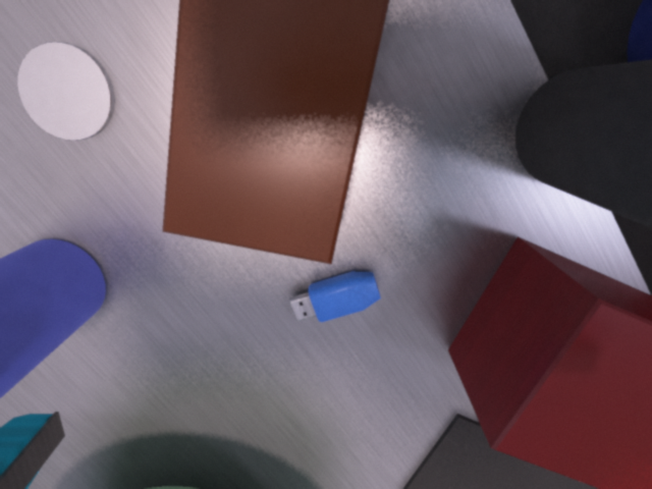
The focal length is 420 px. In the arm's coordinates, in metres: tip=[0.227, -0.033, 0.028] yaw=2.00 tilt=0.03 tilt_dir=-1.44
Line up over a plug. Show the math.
Plug: pixel (336, 296)
Going straight down, the gripper lands at: (350, 299)
Error right in the picture ≈ -0.004 m
Error up in the picture ≈ 0.001 m
Picture right, in the arm's axes = (cos(yaw), sin(yaw)) = (cos(2.00), sin(2.00)) = (-0.416, 0.909)
Picture up, in the arm's axes = (-sin(yaw), cos(yaw)) = (-0.909, -0.416)
Move = error right × picture right + error up × picture up = -0.004 × (-0.416, 0.909) + 0.001 × (-0.909, -0.416) = (0.001, -0.004) m
Target = tip + move = (0.227, -0.033) + (0.001, -0.004) = (0.228, -0.037) m
Distance to move = √(0.001² + (-0.004)²) = 0.004 m
Lined up before the move (within 0.02 m)? 0.004 < 0.02, so yes
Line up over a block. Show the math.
Block: pixel (561, 368)
Going straight down, the gripper lands at: (350, 299)
Error right in the picture ≈ 0.045 m
Error up in the picture ≈ 0.000 m
Picture right, in the arm's axes = (cos(yaw), sin(yaw)) = (cos(2.00), sin(2.00)) = (-0.416, 0.909)
Picture up, in the arm's axes = (-sin(yaw), cos(yaw)) = (-0.909, -0.416)
Move = error right × picture right + error up × picture up = 0.045 × (-0.416, 0.909) + 0.000 × (-0.909, -0.416) = (-0.019, 0.041) m
Target = tip + move = (0.227, -0.033) + (-0.019, 0.041) = (0.208, 0.008) m
Distance to move = √((-0.019)² + 0.041²) = 0.045 m
Lined up before the move (within 0.02 m)? 0.045 ≥ 0.02, so no
